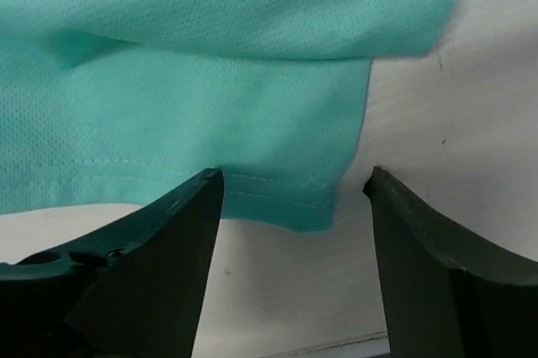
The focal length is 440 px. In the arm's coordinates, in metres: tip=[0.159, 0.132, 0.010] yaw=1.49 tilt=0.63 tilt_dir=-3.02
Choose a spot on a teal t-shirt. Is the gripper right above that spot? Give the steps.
Teal t-shirt: at (168, 18)
Going straight down, the gripper lands at: (296, 182)
Gap right in the picture ~ -0.033 m
Gap up in the picture ~ 0.053 m
Picture right, in the arm's axes = (cos(yaw), sin(yaw)) = (cos(1.49), sin(1.49)) = (0.081, 0.997)
Picture up, in the arm's axes = (-sin(yaw), cos(yaw)) = (-0.997, 0.081)
Move = gap right * picture right + gap up * picture up = -0.033 * (0.081, 0.997) + 0.053 * (-0.997, 0.081) = (-0.056, -0.029) m
Goal = tip + move = (0.159, 0.132) + (-0.056, -0.029) = (0.103, 0.103) m
Distance to move = sqrt((-0.056)**2 + (-0.029)**2) = 0.063 m
Lined up (within 0.02 m)? 0.063 >= 0.02, so no
